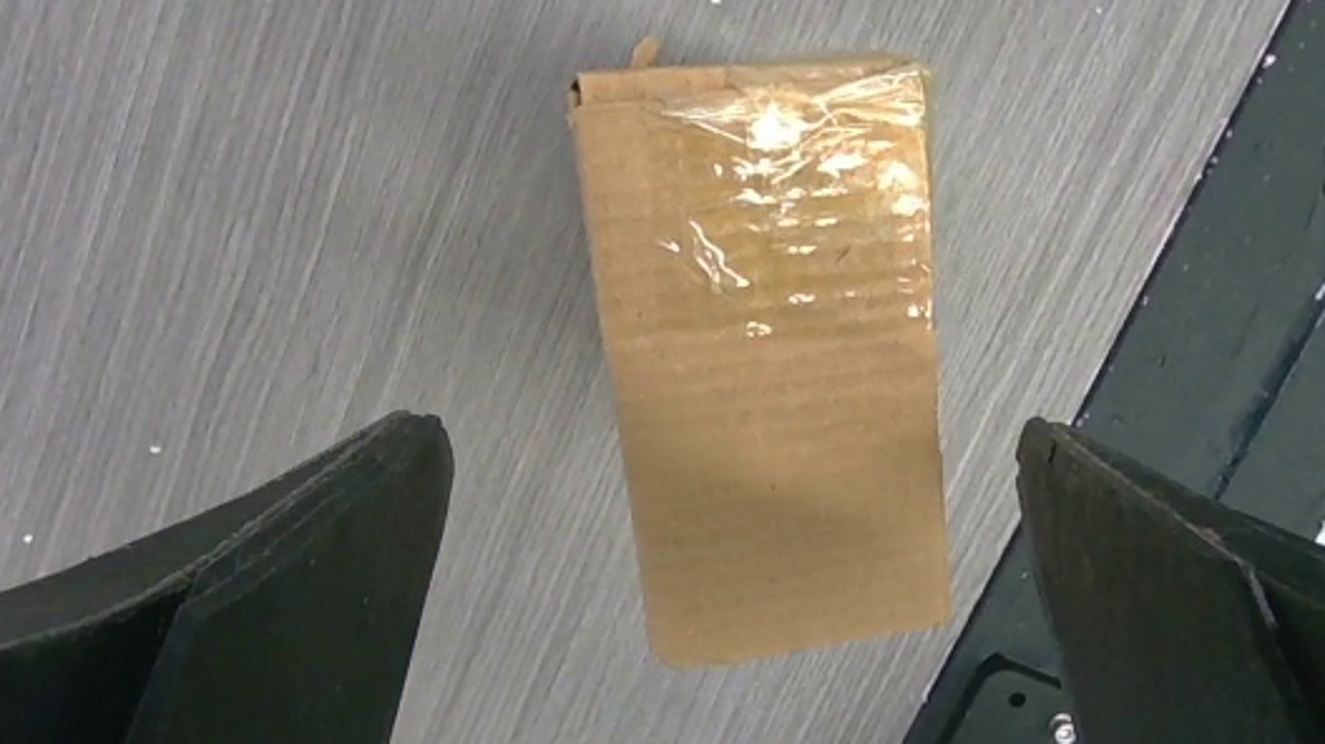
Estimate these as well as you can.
the box aperture needed - 4.9 cm
viewer distance to the box - 14.3 cm
physical length of the box - 9.1 cm
